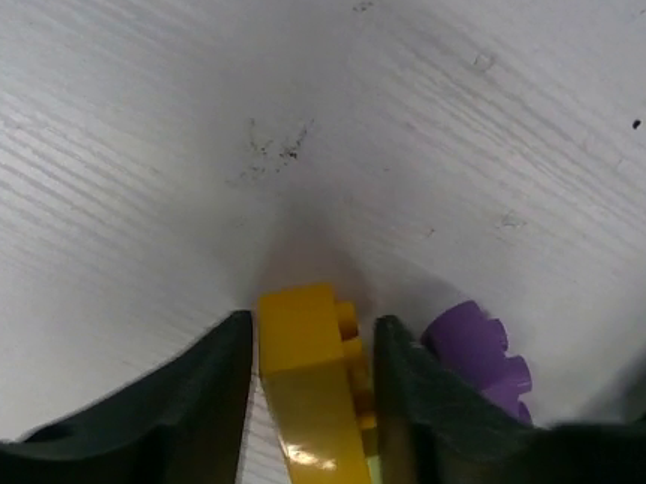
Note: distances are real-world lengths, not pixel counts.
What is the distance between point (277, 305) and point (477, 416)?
6.9 centimetres

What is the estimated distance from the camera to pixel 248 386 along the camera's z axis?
0.14 meters

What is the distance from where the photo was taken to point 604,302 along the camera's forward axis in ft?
0.54

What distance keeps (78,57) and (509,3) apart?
3.53 inches

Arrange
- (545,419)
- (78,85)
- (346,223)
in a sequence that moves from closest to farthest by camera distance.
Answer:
(78,85) → (346,223) → (545,419)

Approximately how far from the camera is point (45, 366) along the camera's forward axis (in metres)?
0.15

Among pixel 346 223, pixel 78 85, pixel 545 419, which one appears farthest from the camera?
pixel 545 419

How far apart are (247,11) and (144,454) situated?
88mm

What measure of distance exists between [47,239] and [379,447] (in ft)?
0.30

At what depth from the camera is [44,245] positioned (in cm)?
13.8

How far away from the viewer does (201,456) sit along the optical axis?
0.09 meters

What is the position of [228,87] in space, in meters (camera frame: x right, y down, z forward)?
(-0.020, -0.033, 0.126)

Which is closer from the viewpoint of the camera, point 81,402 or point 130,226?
point 130,226

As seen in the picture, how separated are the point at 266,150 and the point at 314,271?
0.112ft

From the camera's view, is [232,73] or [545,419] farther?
[545,419]

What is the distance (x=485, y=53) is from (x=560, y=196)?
0.04 m

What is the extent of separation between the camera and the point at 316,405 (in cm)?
13.2

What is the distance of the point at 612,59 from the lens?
0.13 meters

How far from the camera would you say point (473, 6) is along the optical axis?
123 mm

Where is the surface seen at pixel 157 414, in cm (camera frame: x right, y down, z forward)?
(-2.3, 2.5, 8.3)

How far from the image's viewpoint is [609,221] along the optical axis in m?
0.15

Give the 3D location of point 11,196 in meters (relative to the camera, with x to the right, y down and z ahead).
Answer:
(-0.070, -0.010, 0.132)
